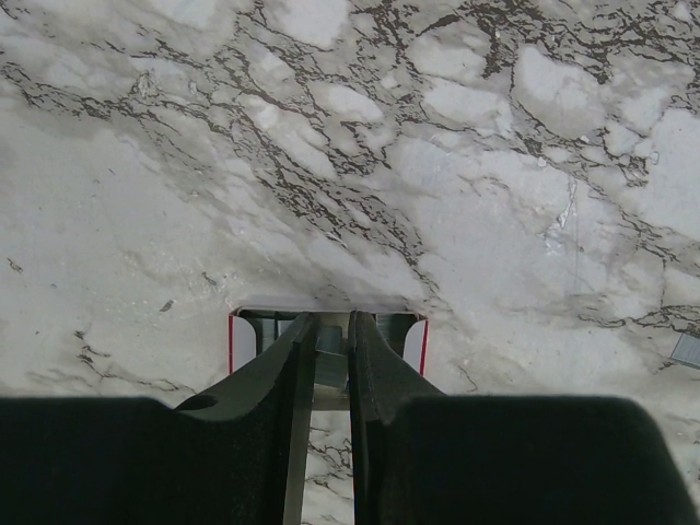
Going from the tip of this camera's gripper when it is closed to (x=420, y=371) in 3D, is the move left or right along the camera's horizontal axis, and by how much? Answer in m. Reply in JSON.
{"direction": "right", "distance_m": 0.033}

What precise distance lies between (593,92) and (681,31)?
0.117 feet

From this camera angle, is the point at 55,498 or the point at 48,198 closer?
the point at 55,498

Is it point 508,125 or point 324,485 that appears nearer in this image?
point 508,125

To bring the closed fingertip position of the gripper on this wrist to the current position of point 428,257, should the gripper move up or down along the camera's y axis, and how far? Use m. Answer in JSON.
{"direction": "up", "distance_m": 0.023}

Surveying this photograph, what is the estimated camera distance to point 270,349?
10.7 centimetres

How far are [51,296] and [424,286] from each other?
14.1 centimetres

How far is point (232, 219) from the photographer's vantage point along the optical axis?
156 mm

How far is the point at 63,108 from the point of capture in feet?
0.473

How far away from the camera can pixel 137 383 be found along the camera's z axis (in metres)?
0.169

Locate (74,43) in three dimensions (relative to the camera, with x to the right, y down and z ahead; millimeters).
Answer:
(-92, -74, 140)

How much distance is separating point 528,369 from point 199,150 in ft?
0.507

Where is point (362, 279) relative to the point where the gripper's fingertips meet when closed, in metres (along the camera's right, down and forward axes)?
(0.010, -0.014, 0.015)

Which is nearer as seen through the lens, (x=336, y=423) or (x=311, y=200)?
(x=311, y=200)

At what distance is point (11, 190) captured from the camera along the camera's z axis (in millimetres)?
149

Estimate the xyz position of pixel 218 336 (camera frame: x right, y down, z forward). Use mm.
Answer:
(-53, 26, 166)

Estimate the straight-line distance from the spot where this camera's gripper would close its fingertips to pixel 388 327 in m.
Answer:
0.025

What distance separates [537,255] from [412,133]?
0.222 feet

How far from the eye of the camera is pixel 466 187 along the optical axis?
15.8cm

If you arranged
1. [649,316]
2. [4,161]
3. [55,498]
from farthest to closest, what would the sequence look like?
[649,316] > [4,161] > [55,498]

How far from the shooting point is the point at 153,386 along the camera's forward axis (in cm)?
17.0

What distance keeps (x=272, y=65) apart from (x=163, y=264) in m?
0.081

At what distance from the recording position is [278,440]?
0.224ft

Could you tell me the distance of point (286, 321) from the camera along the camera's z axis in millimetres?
158

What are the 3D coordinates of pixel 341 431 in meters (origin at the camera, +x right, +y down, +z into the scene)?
(-0.005, 0.068, 0.179)

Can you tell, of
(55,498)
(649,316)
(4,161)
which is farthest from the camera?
(649,316)

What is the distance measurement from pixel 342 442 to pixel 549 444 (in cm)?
16.2
